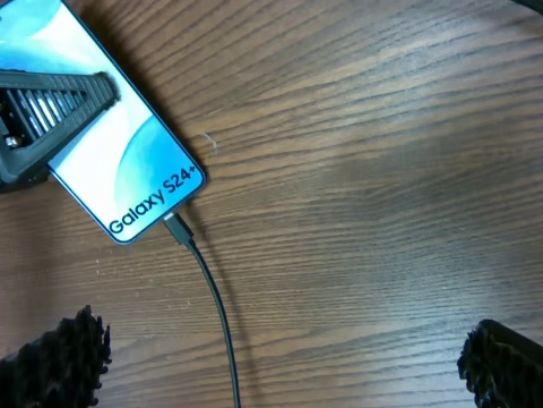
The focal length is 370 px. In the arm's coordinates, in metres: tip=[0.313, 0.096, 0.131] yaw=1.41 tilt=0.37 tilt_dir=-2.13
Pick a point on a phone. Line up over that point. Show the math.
Phone: at (126, 169)
Spot straight below the gripper: (375, 198)
Offset right in the image ≈ -0.161 m
Offset up in the image ≈ 0.012 m
Image right, in the arm's axes = (cos(yaw), sin(yaw)) = (cos(1.41), sin(1.41)) = (0.160, 0.987)
Image up, in the arm's axes = (-sin(yaw), cos(yaw)) = (-0.987, 0.160)
Move = offset right · image right + offset up · image up = -0.161 · (0.160, 0.987) + 0.012 · (-0.987, 0.160) = (-0.038, -0.157) m
Goal = tip + move = (0.313, 0.096) + (-0.038, -0.157) = (0.275, -0.061) m
Distance to move = √((-0.038)² + (-0.157)²) = 0.162 m
Lined up before moving (within 0.02 m)? 0.162 ≥ 0.02, so no
